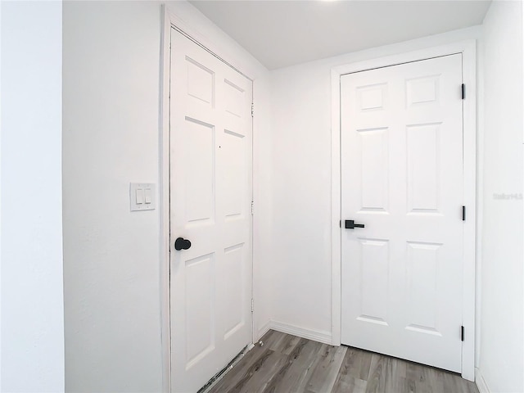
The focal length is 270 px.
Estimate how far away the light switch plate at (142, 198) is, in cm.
128.0
